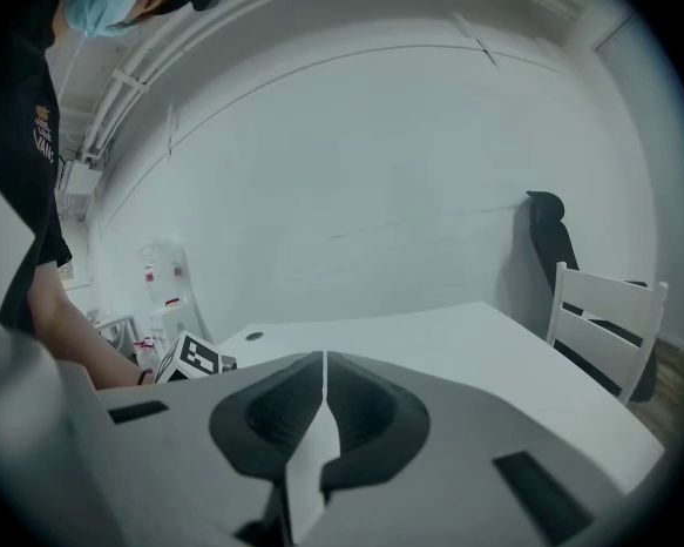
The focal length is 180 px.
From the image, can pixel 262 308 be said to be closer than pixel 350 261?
No

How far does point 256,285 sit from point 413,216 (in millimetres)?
903

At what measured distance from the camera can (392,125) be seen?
2.275 ft

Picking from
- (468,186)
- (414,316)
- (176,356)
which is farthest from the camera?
(468,186)

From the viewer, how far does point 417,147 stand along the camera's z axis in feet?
2.294

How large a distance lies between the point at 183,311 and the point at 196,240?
1.721ft

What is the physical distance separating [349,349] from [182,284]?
1.328 m

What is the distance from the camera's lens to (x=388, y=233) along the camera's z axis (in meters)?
0.792

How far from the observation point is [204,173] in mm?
885

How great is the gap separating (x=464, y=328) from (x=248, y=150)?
50.54 inches

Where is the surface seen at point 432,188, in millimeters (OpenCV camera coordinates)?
(422, -386, 725)

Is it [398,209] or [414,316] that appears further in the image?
[398,209]

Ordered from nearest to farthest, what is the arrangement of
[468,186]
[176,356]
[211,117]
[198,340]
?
[176,356]
[198,340]
[468,186]
[211,117]

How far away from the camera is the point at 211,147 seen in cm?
84.6

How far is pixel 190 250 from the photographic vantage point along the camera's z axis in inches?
39.48

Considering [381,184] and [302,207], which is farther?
[302,207]

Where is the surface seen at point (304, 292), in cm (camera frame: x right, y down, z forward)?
(-19.4, 10.2, 90.5)

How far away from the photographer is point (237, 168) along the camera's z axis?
0.846 meters

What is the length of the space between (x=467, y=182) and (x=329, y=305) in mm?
910

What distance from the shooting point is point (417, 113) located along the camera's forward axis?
661 millimetres

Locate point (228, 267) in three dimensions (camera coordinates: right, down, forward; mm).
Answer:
(-696, -34, 963)

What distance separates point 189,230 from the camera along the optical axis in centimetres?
97.8

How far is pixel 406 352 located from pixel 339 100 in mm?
1146
